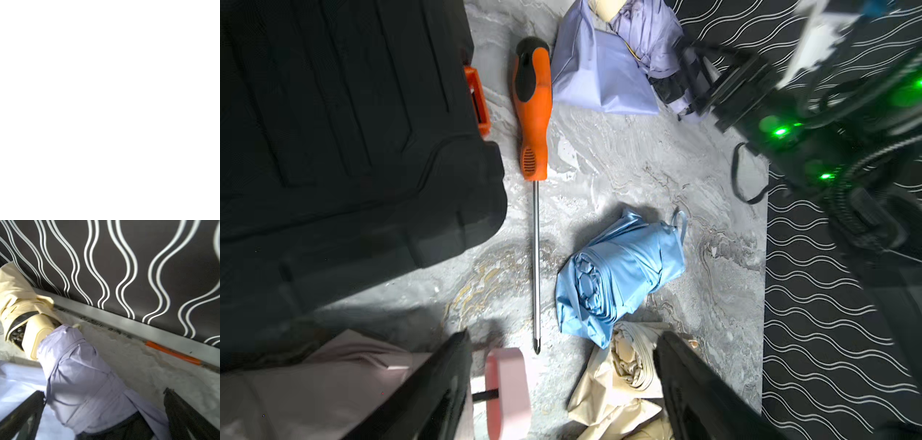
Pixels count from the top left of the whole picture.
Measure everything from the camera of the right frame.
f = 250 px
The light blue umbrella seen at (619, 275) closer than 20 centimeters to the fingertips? yep
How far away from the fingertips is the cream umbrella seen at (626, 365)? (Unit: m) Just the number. 0.200
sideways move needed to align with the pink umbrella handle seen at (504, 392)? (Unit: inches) left 1.6
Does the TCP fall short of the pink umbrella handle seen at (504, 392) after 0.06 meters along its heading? nope
